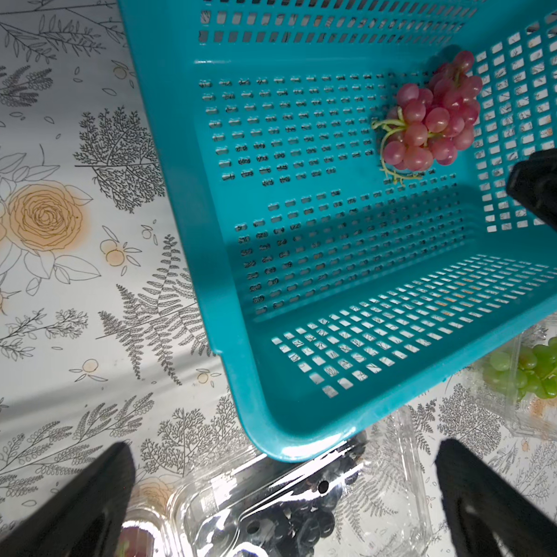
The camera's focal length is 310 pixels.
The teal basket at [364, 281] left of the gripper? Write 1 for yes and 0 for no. 0
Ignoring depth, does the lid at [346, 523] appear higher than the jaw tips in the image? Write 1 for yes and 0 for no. 0.
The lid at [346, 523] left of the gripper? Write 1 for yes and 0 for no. 0
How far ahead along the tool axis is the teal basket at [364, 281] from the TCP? 19 centimetres.
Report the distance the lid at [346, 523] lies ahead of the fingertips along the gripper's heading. 10 centimetres.
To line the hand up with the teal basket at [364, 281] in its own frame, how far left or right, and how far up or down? 8 centimetres to the right, then 5 centimetres down.
